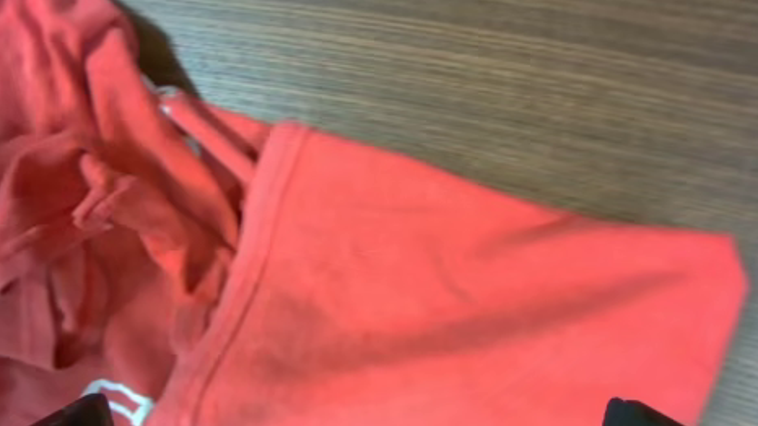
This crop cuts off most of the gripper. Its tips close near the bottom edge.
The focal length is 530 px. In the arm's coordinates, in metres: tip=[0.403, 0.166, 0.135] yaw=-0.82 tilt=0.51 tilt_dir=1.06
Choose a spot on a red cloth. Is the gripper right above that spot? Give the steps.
Red cloth: pixel (376, 327)
Going straight down, the gripper lands at: (424, 325)
Error right in the image ≈ -0.020 m
Error up in the image ≈ -0.001 m
Image right, in the arm's axes = (cos(yaw), sin(yaw)) = (cos(-0.82), sin(-0.82)) = (0.682, -0.731)
Image up, in the arm's axes = (-sin(yaw), cos(yaw)) = (0.731, 0.682)
Move = error right × image right + error up × image up = -0.020 × (0.682, -0.731) + (-0.001) × (0.731, 0.682) = (-0.014, 0.014) m
New position = tip + move = (0.403, 0.166) + (-0.014, 0.014) = (0.389, 0.180) m
Length of the move = √((-0.014)² + 0.014²) = 0.01980 m
Lined up (within 0.02 m)? 0.01980 < 0.02, so yes
